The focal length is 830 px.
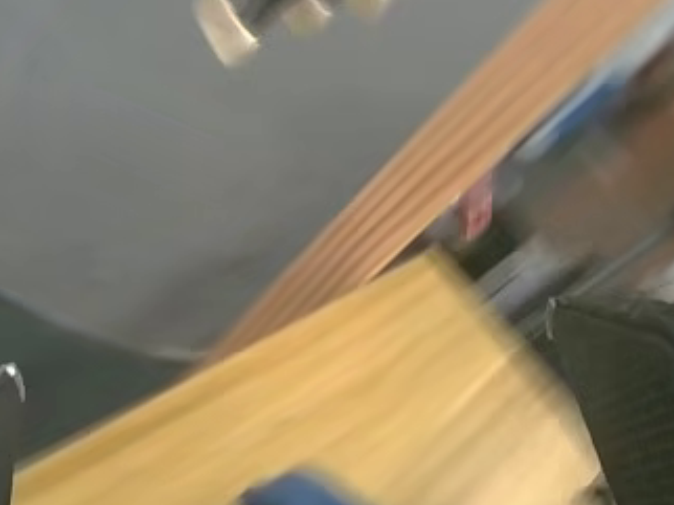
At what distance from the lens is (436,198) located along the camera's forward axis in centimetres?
50.8

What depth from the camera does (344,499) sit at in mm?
236

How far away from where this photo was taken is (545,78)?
46.6cm

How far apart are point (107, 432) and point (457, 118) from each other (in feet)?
0.902

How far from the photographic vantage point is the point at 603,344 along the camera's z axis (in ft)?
0.333

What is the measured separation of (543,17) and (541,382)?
0.725 ft

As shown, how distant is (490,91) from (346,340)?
0.160 meters

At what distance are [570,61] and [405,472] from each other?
0.232 metres

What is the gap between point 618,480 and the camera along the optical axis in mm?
97

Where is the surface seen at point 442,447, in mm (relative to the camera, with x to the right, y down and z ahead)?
(54, 100, 429)

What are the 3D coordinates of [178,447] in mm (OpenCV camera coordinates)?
(-64, 78, 326)

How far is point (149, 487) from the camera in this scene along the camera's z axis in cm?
30.6

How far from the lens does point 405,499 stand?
0.387 m

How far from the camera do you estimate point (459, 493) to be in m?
0.413

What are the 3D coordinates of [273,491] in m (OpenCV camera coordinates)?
(-0.018, 0.069, 0.237)

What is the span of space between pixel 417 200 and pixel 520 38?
0.347 ft

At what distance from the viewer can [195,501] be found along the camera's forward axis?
31.4 centimetres
